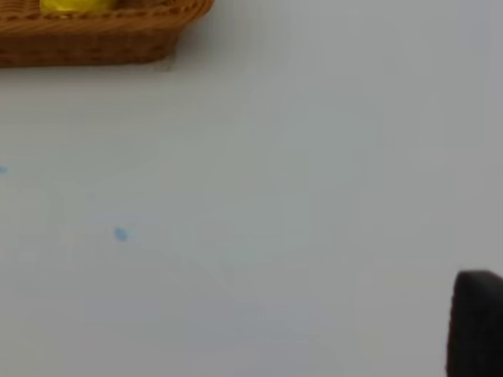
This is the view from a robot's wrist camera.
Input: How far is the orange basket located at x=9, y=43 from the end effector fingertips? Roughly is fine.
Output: roughly 41 cm
